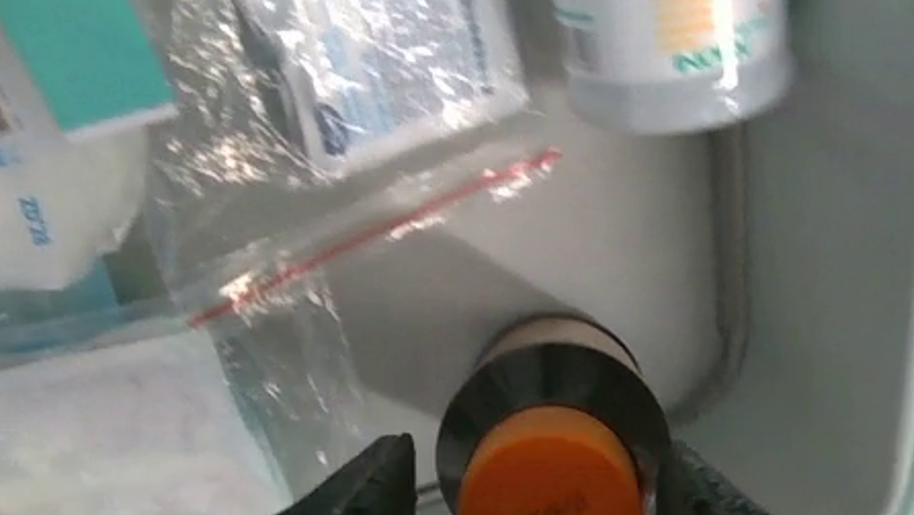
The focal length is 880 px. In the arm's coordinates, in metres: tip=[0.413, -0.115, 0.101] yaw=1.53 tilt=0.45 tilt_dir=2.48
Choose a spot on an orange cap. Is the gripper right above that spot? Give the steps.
Orange cap: at (548, 507)
Spot straight below the gripper: (530, 452)
Gap right in the picture ~ -0.002 m
Gap up in the picture ~ 0.004 m
Picture right, in the arm's axes = (cos(yaw), sin(yaw)) = (cos(1.53), sin(1.53)) = (0.041, 0.999)
Picture up, in the arm's axes = (-sin(yaw), cos(yaw)) = (-0.999, 0.041)
Move = gap right * picture right + gap up * picture up = -0.002 * (0.041, 0.999) + 0.004 * (-0.999, 0.041) = (-0.004, -0.002) m
New position = tip + move = (0.413, -0.115) + (-0.004, -0.002) = (0.409, -0.117) m
Distance to move = sqrt((-0.004)**2 + (-0.002)**2) = 0.004 m
Lined up (within 0.02 m)? 0.004 < 0.02, so yes
